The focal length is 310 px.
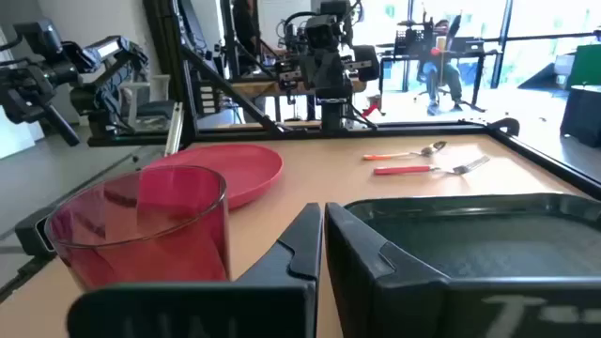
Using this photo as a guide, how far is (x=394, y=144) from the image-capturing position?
2.455ft

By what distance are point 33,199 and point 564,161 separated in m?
3.724

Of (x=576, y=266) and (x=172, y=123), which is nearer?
(x=576, y=266)

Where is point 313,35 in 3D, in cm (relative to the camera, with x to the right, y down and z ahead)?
(2.4, -23.2, 52.8)

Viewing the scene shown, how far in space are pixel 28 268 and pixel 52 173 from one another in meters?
3.899

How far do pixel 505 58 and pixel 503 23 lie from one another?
1.643 feet

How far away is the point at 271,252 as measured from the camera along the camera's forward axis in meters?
0.070

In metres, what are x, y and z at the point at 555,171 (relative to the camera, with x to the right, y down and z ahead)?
(0.459, 0.004, 0.543)

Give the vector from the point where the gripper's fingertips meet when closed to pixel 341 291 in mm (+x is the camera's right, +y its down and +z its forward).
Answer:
(1, 15, -25)

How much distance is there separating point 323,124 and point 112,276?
2.311ft

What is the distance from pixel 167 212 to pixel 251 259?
176 mm

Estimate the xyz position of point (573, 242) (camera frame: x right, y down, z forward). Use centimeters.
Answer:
(33.3, 8.9, 36.8)

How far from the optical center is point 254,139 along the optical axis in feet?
2.741

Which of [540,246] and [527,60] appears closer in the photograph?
[540,246]

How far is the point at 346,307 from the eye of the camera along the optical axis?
0.080m

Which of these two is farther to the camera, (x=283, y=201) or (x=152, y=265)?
(x=283, y=201)

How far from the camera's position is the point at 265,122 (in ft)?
2.670

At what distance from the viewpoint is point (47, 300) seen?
1.100ft

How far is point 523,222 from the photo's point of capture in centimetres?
41.2

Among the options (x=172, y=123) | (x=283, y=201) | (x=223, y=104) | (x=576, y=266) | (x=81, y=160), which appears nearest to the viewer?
(x=576, y=266)

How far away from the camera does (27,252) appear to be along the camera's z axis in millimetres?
385

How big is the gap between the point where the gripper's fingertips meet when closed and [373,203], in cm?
34.8

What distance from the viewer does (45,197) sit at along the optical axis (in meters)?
2.838

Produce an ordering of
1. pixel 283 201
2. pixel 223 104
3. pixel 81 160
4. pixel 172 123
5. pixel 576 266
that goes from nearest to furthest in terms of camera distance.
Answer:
pixel 576 266
pixel 283 201
pixel 172 123
pixel 223 104
pixel 81 160

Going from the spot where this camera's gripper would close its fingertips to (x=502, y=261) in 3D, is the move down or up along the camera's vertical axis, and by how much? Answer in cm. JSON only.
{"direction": "down", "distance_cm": 8.7}

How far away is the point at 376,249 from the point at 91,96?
37.53 inches

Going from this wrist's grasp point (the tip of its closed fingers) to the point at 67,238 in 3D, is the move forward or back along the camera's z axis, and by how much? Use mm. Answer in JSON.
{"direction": "forward", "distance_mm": 50}
